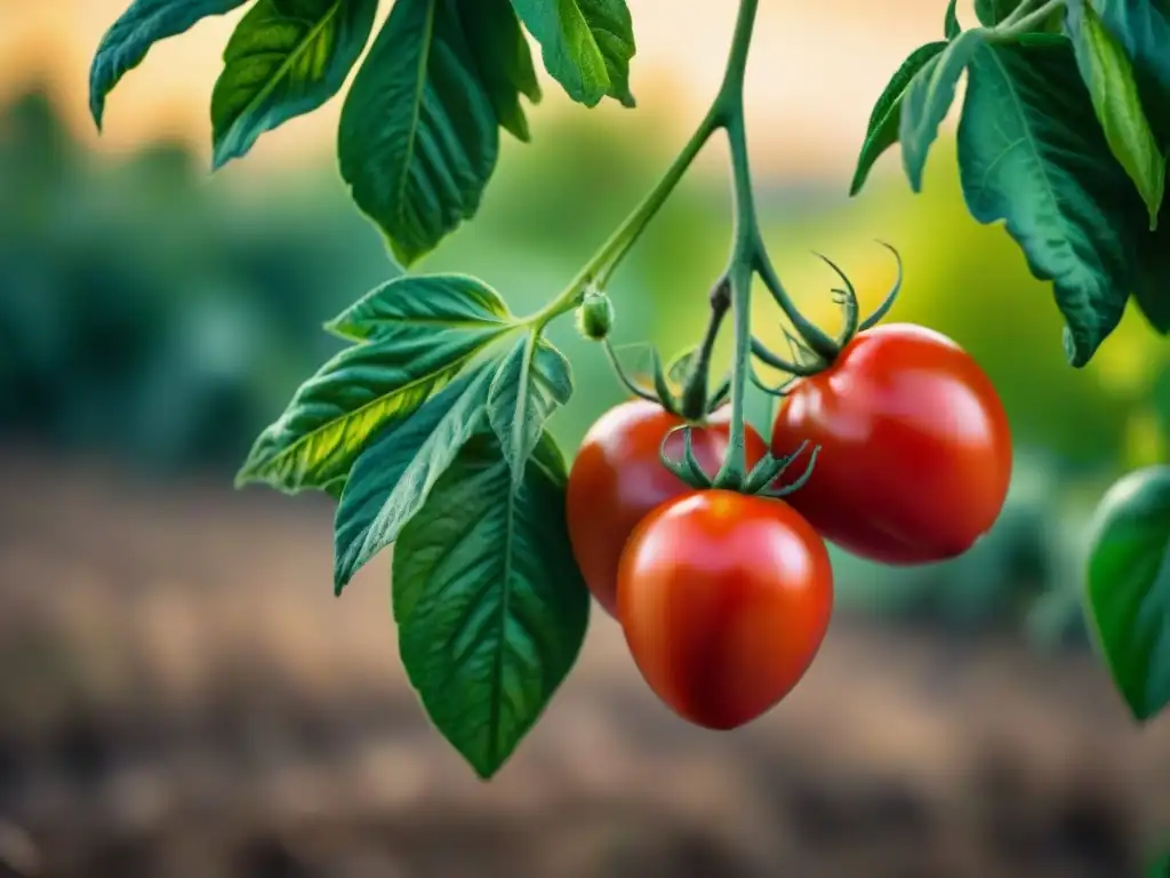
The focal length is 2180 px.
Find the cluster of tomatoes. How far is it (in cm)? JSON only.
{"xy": [768, 552], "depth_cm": 52.4}
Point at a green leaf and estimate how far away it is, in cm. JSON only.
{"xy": [490, 600], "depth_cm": 55.8}
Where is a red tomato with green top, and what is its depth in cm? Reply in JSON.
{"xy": [898, 446], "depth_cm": 55.4}
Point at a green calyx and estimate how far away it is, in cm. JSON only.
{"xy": [754, 477], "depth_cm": 54.1}
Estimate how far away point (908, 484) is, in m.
0.553
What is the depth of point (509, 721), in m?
0.557
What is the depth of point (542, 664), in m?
0.564
